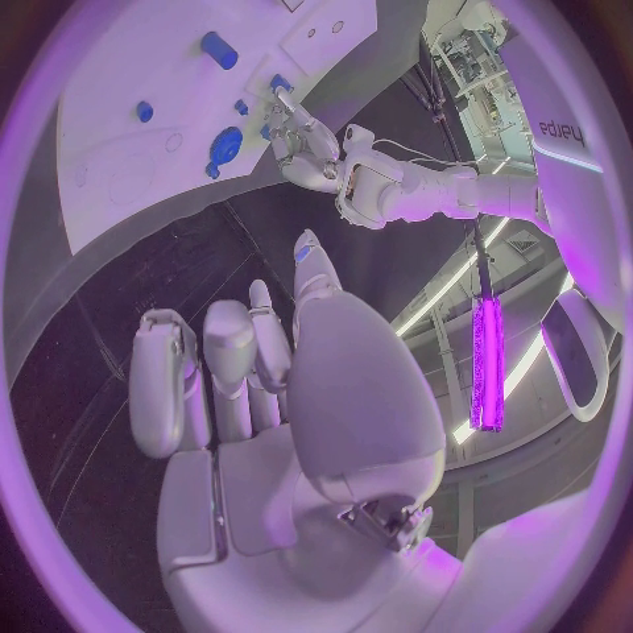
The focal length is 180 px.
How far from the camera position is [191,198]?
0.877 feet

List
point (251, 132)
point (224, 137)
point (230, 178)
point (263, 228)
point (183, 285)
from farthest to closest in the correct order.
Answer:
1. point (263, 228)
2. point (183, 285)
3. point (230, 178)
4. point (251, 132)
5. point (224, 137)

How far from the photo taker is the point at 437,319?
2277mm

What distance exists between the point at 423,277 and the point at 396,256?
12.21 inches

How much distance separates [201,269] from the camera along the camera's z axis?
0.729 m

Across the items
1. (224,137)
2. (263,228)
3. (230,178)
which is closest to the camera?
(224,137)

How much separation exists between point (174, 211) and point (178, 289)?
1.754 feet

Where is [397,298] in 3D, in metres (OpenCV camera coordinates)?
(0.649, -0.102, 1.252)

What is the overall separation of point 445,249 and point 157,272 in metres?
1.787

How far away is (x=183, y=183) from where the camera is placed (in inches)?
8.49

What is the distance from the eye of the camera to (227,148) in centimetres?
21.4

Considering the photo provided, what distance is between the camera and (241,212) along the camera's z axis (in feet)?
2.953

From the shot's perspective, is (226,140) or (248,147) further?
(248,147)

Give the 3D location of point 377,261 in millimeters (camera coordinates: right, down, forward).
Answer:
(441, -287, 1119)

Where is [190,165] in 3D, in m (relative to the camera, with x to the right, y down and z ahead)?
(-0.184, -0.183, 0.196)

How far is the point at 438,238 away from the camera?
1.073 m

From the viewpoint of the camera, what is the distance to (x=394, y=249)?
1092 mm

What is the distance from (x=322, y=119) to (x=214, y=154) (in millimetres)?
370

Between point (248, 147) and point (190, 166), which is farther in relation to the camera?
point (248, 147)

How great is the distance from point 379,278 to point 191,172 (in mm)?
1169

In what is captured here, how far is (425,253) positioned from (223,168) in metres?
1.317

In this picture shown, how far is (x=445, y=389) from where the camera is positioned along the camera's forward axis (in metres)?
2.106

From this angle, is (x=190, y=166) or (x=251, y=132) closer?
(x=190, y=166)
